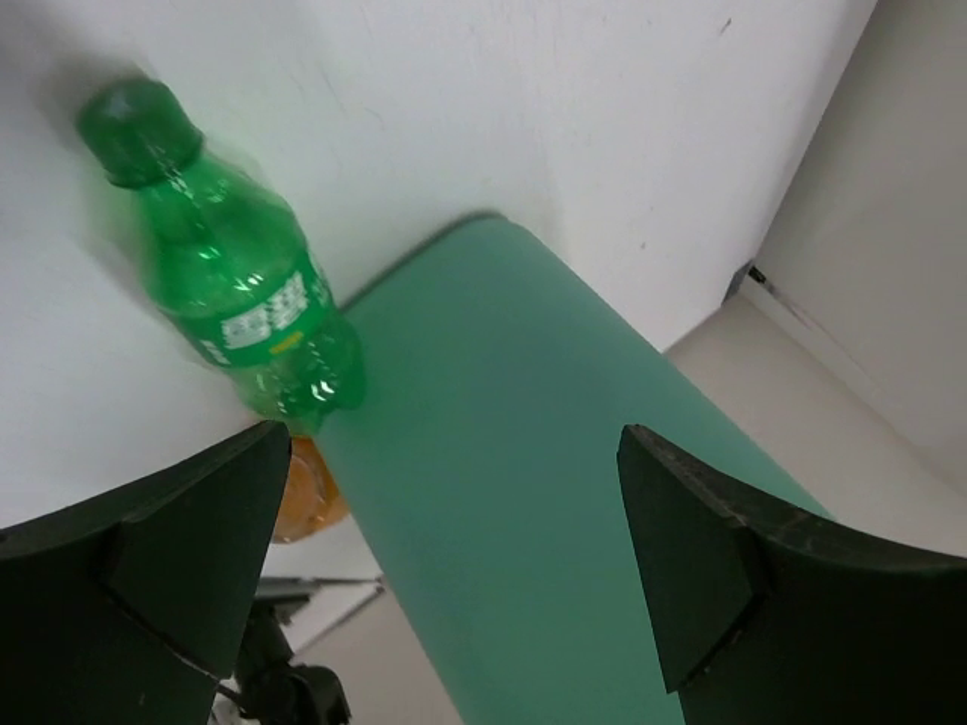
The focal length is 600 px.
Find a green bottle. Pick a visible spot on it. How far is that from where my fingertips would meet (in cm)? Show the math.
Where the fingertips would meet: at (450, 435), depth ≈ 14.9 cm
Green bottle: at (230, 272), depth ≈ 20.4 cm
Ahead = object depth - fingertip depth = 20.4 - 14.9 = 5.5 cm
Right of the fingertips ≈ -7.8 cm
Down from the fingertips ≈ -5.0 cm
Distance = sqrt(ahead^2 + right^2 + down^2) = sqrt(5.5^2 + (-7.8)^2 + (-5.0)^2) = 10.8 cm
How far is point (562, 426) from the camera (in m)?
0.275
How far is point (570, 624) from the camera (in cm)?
24.8
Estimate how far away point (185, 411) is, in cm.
32.4
